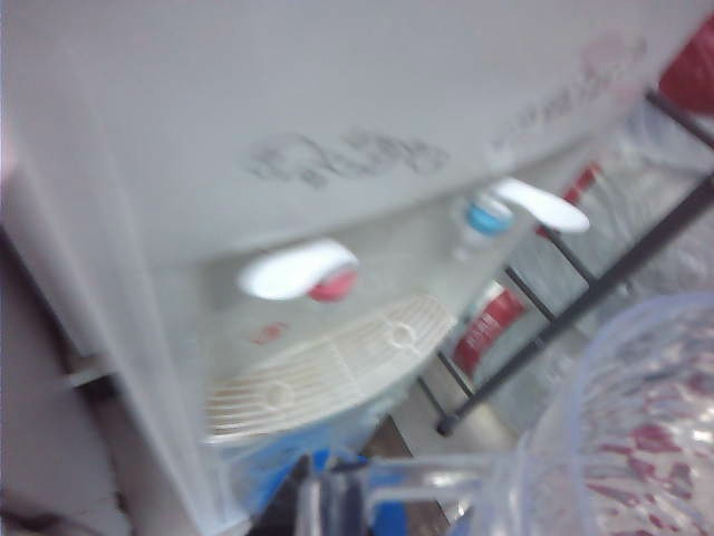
> Distance of the spot at <553, 175> from the lens?
A: 306 mm
B: 208 mm
A
> Would you say the spot at <239, 266> or the spot at <565, 345> is farther from the camera?
A: the spot at <239, 266>
B: the spot at <565, 345>
B
> Estimate the real-world distance between the spot at <565, 345> and the spot at <275, 441>.
A: 474 mm
B: 2117 mm
C: 1001 mm
A
> depth of the spot at <87, 173>
A: 130 mm
B: 72 mm
A
